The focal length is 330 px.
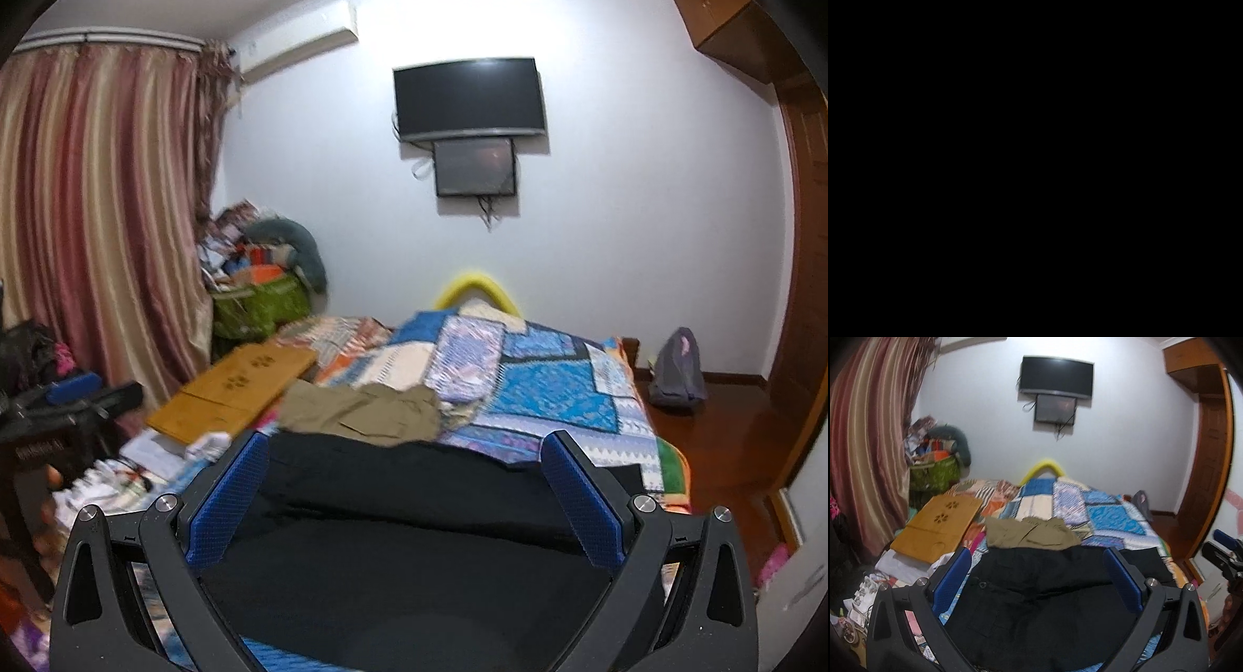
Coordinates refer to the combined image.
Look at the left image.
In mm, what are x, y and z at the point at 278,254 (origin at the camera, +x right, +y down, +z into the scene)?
(-776, -473, 1718)

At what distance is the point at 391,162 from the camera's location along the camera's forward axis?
5.152 feet

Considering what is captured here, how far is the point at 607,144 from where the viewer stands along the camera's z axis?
1.201 meters

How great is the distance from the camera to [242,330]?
168.9cm

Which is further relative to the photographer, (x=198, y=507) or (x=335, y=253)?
(x=335, y=253)

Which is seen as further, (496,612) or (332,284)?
(332,284)

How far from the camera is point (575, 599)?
0.220m

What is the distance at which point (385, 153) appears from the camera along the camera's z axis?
1560mm

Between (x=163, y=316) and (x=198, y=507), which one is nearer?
(x=198, y=507)

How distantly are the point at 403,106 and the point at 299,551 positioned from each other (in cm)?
178.2

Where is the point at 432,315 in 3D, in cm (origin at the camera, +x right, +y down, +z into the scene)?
(5.5, -6.4, 100.8)

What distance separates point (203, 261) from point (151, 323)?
0.514 m

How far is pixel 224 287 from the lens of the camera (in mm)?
1628

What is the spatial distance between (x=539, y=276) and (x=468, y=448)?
1.330m

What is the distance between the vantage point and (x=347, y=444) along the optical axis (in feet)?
1.688

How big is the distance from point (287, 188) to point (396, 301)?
3.296 ft

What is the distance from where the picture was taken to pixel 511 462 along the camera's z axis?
0.448 metres

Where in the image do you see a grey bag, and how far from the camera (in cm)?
[677, 369], 122.5 cm
